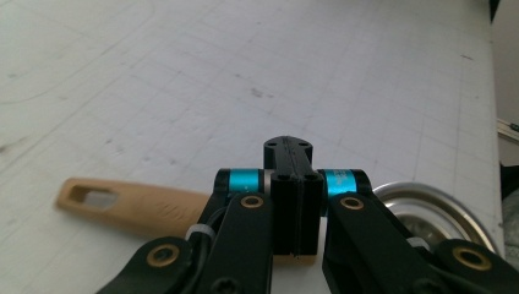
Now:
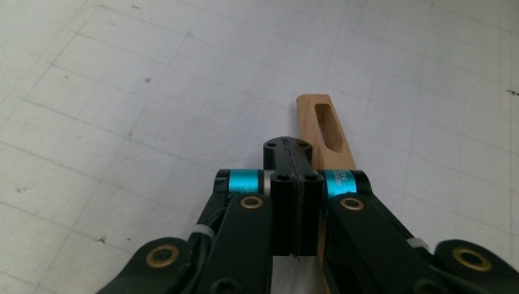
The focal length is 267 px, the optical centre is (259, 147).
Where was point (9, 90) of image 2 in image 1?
[191, 17]
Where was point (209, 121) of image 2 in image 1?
[291, 42]
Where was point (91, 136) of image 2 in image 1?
[231, 39]
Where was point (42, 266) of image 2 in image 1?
[209, 79]
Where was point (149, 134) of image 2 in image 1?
[260, 42]
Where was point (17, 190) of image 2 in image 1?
[196, 52]
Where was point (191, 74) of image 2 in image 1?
[281, 24]
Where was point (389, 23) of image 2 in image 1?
[390, 20]
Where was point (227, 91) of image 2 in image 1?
[300, 33]
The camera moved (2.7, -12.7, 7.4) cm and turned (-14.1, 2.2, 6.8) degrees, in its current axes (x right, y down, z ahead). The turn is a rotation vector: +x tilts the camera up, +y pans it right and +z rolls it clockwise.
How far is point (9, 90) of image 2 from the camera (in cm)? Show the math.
In image 1: (191, 17)
Lens distortion: small
With the camera's turn undone = (191, 17) rotated by (14.1, -2.2, -6.8) degrees = (145, -68)
Shift in y = -68 - 90 = -158 px
Pixels from centre = -68 - 147 = -215 px
Depth = (focal length · move down - pixels from centre · move ahead) / shift = (267 · (-12.7) - (-215) · 7.4) / (-158) = (-3390.9 - (-1591)) / (-158) = -1799.9 / (-158) = 11.4 cm
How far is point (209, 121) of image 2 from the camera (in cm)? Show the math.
In image 1: (291, 42)
Lens distortion: small
With the camera's turn undone = (291, 42) rotated by (14.1, -2.2, -6.8) degrees = (266, -46)
Shift in y = -46 - 121 = -167 px
Pixels from centre = -46 - 147 = -193 px
Depth = (focal length · move down - pixels from centre · move ahead) / shift = (267 · (-12.7) - (-193) · 7.4) / (-167) = (-3390.9 - (-1428.2)) / (-167) = -1962.7 / (-167) = 11.8 cm
